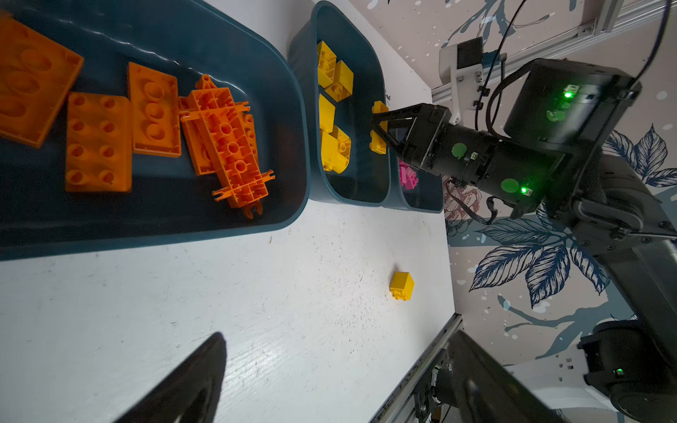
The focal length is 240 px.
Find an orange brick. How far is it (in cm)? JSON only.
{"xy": [99, 115], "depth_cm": 16.1}
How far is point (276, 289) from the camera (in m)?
0.274
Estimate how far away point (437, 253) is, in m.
0.693
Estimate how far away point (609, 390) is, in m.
0.293
